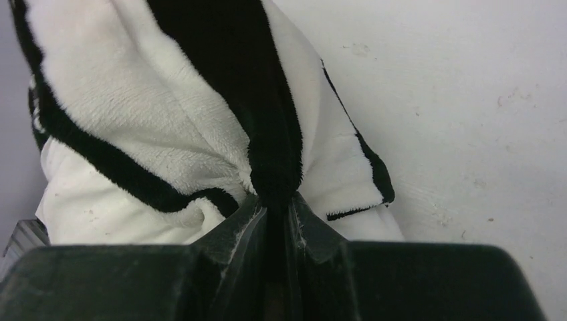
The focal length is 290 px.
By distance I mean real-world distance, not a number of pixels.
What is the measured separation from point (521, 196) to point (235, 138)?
0.287 meters

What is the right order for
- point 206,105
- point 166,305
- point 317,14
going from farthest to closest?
point 317,14 > point 206,105 > point 166,305

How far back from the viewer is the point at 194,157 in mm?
159

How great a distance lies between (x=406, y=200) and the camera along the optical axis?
31.6 centimetres

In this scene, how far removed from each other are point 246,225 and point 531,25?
1.252 ft

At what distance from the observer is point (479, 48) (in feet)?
1.039

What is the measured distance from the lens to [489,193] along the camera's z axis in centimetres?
28.7

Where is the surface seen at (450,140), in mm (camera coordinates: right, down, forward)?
(181, -24, 310)

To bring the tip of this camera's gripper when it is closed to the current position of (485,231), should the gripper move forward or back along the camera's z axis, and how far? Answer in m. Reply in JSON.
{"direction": "forward", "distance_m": 0.133}

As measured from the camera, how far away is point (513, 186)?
0.920 ft

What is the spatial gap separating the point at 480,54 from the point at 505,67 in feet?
0.093

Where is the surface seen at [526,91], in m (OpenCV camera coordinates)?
(0.249, -0.072, 0.292)

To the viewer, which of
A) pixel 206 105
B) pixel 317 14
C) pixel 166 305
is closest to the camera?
pixel 166 305

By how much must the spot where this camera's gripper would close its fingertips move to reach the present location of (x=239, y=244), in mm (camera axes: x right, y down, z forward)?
(-9, 4, -71)

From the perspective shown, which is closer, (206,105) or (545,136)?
(206,105)

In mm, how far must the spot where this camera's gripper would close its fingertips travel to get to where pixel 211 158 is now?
42

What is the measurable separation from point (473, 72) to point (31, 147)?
849 millimetres

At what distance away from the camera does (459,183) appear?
299 millimetres

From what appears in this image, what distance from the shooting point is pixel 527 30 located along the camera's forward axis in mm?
303

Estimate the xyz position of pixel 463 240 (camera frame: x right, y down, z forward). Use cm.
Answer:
(18.1, 7.8, 28.8)

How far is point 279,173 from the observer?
131 millimetres

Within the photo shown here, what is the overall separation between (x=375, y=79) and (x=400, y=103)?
45 millimetres

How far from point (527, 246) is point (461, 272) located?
322mm

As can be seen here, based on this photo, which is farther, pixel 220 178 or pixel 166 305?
pixel 220 178

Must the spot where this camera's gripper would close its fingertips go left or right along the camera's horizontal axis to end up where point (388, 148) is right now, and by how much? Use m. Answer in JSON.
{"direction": "right", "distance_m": 0.125}

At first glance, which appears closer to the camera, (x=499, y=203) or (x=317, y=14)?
(x=499, y=203)

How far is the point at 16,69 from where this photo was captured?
1.909 feet
